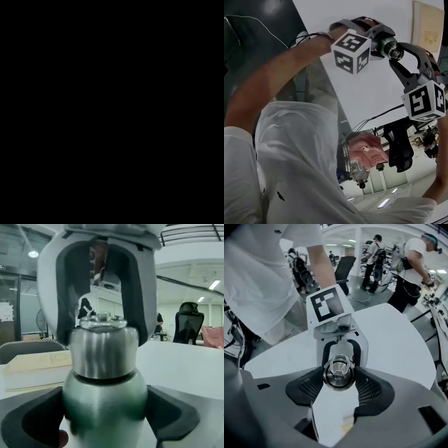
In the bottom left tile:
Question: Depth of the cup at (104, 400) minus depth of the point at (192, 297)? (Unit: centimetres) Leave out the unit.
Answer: -350.3

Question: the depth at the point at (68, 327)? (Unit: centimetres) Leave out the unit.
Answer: 6.6

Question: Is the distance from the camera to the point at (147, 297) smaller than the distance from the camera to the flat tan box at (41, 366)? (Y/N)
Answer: Y

